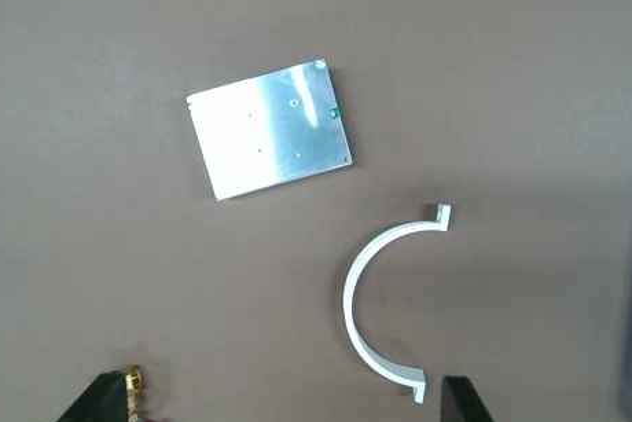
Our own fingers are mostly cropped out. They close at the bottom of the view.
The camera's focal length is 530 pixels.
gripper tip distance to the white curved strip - 40 centimeters.
